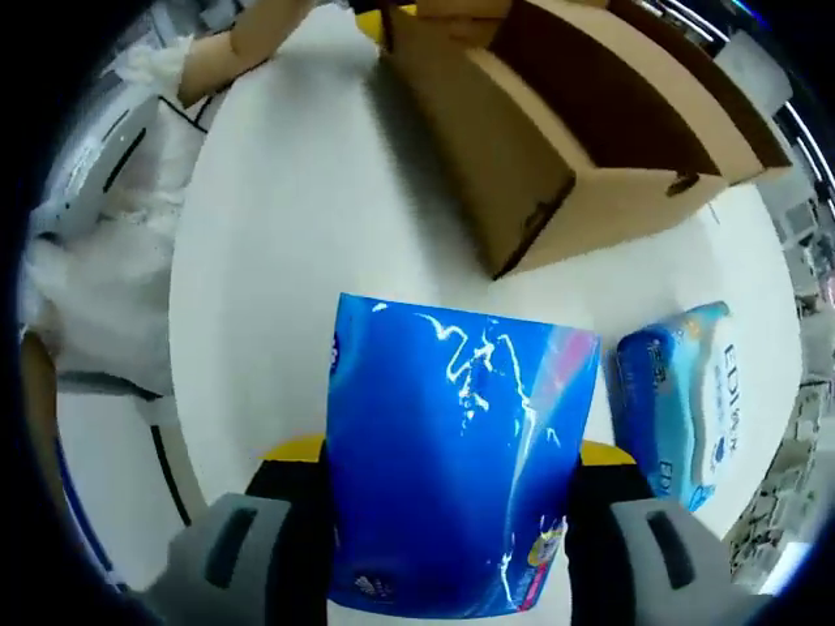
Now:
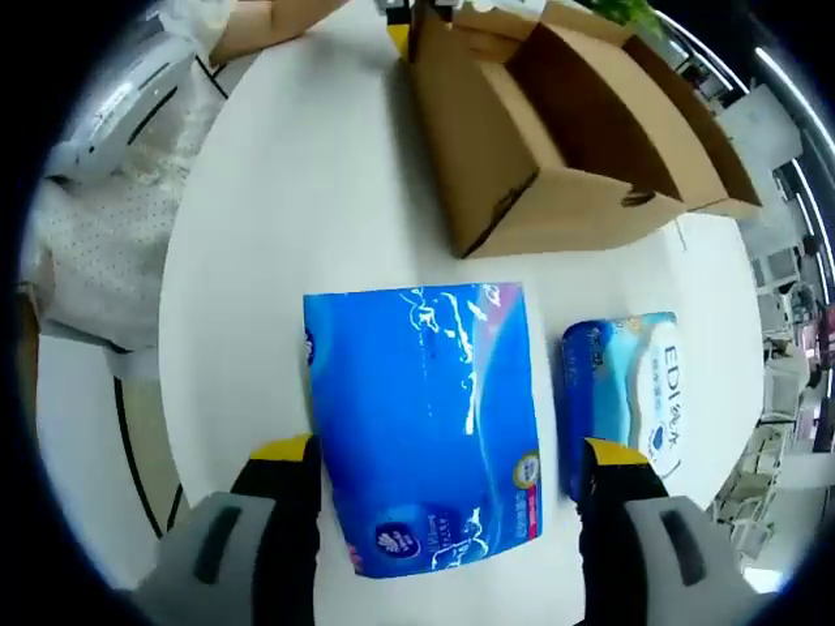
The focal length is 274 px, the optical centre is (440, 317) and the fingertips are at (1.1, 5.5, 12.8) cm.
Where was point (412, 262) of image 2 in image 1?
[432, 276]
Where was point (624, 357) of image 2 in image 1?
[687, 370]
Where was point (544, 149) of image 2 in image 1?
[567, 146]
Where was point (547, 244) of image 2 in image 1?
[590, 247]
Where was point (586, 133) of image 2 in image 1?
[600, 112]
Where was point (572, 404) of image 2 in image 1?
[632, 424]
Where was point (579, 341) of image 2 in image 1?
[638, 354]
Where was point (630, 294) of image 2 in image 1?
[678, 286]
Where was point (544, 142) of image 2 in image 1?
[564, 137]
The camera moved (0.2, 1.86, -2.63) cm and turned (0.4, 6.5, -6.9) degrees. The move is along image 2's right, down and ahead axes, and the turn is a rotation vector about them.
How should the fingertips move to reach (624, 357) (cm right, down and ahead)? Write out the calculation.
Same point in image 1: (687, 370)
Lens distortion: too large to triangulate
Depth by eye ≈ 13.7 cm
Right of the camera ≈ 11.1 cm
Down from the camera ≈ 2.5 cm
Offset = (right, down, depth) - fingertips = (11.1, 2.5, 13.7) - (1.1, 5.5, 12.8) = (10.0, -3.0, 0.9) cm
If I closed now, would that point be between the fingertips? no
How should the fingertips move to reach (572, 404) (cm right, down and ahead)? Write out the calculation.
Same point in image 1: (632, 424)
Lens distortion: too large to triangulate
Depth by eye ≈ 15.8 cm
Right of the camera ≈ 8.6 cm
Down from the camera ≈ 5.8 cm
Offset = (right, down, depth) - fingertips = (8.6, 5.8, 15.8) - (1.1, 5.5, 12.8) = (7.5, 0.3, 3.0) cm
If I closed now, would that point be between the fingertips? no
